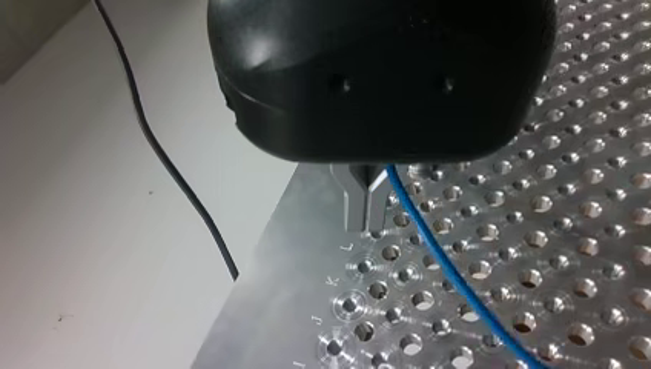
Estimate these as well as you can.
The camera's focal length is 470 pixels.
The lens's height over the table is 7 in.
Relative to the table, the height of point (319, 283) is 0 in.
